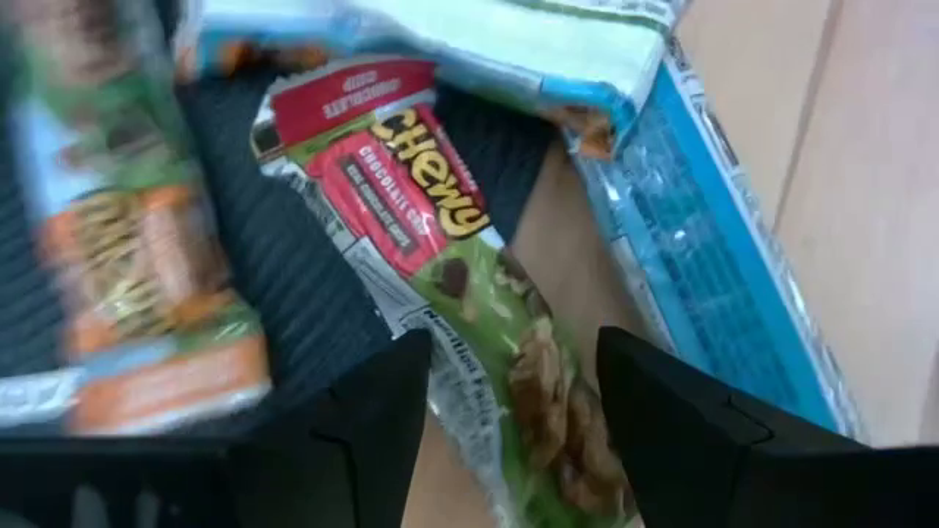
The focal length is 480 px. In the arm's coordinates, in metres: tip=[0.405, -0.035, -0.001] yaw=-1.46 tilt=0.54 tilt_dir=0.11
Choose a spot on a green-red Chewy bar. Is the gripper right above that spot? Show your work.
Green-red Chewy bar: at (446, 286)
Where the gripper would land: (516, 352)
Gap right in the image ≈ -0.015 m
Gap up in the image ≈ 0.013 m
Image right, in the arm's axes = (cos(yaw), sin(yaw)) = (cos(-1.46), sin(-1.46)) = (0.111, -0.994)
Image up, in the arm's axes = (-sin(yaw), cos(yaw)) = (0.994, 0.111)
Move = gap right × image right + gap up × image up = -0.015 × (0.111, -0.994) + 0.013 × (0.994, 0.111) = (0.011, 0.016) m
New position = tip + move = (0.405, -0.035) + (0.011, 0.016) = (0.416, -0.019) m
Length of the move = √(0.011² + 0.016²) = 0.019 m
Lined up (within 0.02 m)? 0.019 < 0.02, so yes
